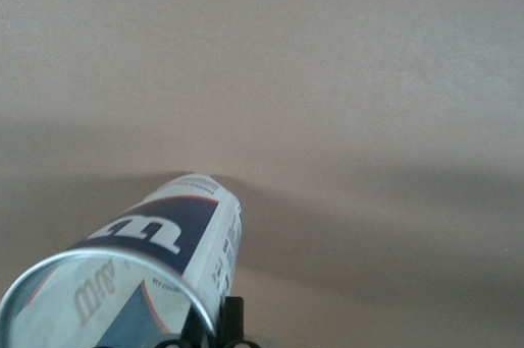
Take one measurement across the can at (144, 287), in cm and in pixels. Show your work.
True span ≈ 6.8 cm
Opposite edges: (31, 268), (221, 301)
Span in pixels = √((221 − 31)² + (301 − 268)²) = 193 px
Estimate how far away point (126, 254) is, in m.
0.13
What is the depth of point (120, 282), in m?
0.19
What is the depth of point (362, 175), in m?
0.34
